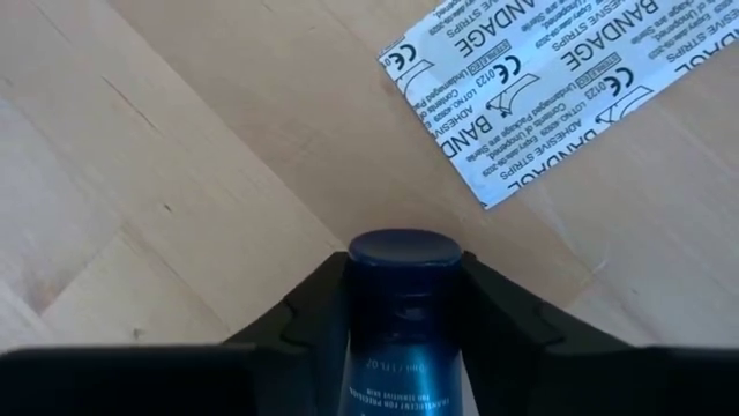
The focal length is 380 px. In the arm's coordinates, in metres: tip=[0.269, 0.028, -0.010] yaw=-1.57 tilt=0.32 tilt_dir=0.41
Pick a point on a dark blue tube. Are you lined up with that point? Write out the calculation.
Dark blue tube: pixel (401, 374)
Where the gripper would land: (403, 270)
Offset right in the picture ≈ 0.001 m
Offset up in the picture ≈ -0.018 m
Picture right, in the arm's axes = (cos(yaw), sin(yaw)) = (cos(-1.57), sin(-1.57)) = (0.001, -1.000)
Picture up, in the arm's axes = (-sin(yaw), cos(yaw)) = (1.000, 0.001)
Move = offset right × picture right + offset up × picture up = 0.001 × (0.001, -1.000) + (-0.018) × (1.000, 0.001) = (-0.018, -0.001) m
Target = tip + move = (0.269, 0.028) + (-0.018, -0.001) = (0.251, 0.027) m
Distance to move = √((-0.018)² + (-0.001)²) = 0.018 m
Lined up (within 0.02 m)? 0.018 < 0.02, so yes
